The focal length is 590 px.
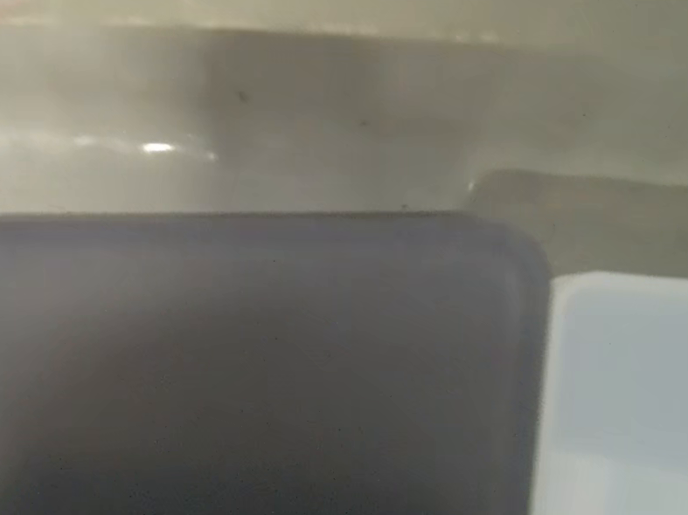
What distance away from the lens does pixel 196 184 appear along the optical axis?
12.6 centimetres

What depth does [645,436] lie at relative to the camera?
0.122 m

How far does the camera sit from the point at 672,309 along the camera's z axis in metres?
0.125

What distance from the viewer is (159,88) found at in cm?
11.4

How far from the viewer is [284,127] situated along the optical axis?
12.2cm

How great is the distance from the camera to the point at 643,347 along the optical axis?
0.124m
